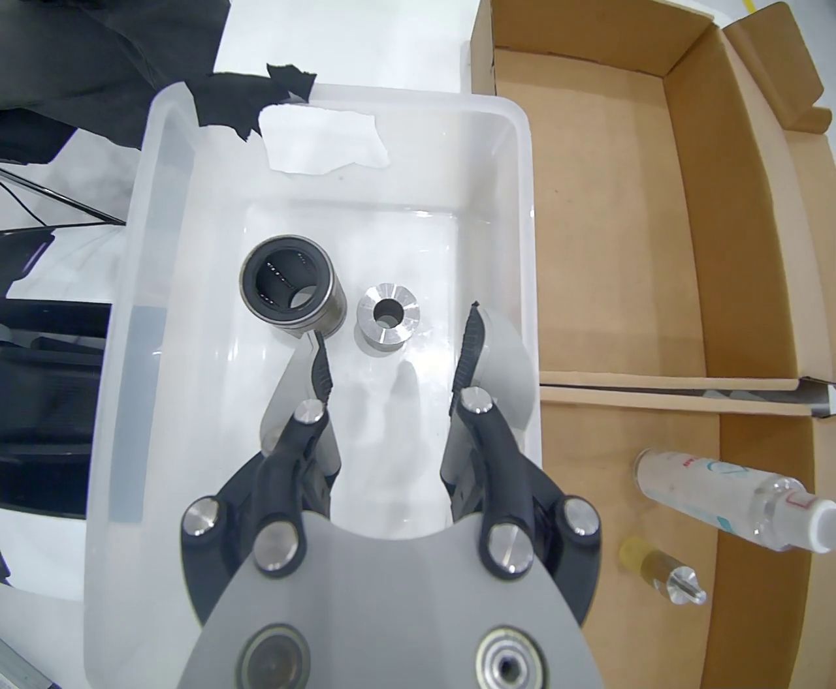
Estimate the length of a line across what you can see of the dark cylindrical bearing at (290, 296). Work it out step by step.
Actual span ≈ 5.0 cm
Edges: (276, 325), (317, 244)
Span in pixels = √((317 - 276)² + (325 - 244)²) = 91 px
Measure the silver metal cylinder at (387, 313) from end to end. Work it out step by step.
Actual span ≈ 4.0 cm
Edges: (364, 337), (410, 291)
Span in pixels = √((410 - 364)² + (337 - 291)²) = 65 px
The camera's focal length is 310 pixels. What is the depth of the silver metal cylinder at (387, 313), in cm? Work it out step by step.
Depth = focal length × actual span / span in pixels = 310 × 4.0 / 65 = 19.1 cm
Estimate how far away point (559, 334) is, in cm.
24.5
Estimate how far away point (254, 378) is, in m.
0.227
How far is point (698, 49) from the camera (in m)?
0.249
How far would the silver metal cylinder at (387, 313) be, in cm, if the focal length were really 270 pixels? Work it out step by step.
Depth = focal length × actual span / span in pixels = 270 × 4.0 / 65 = 16.6 cm
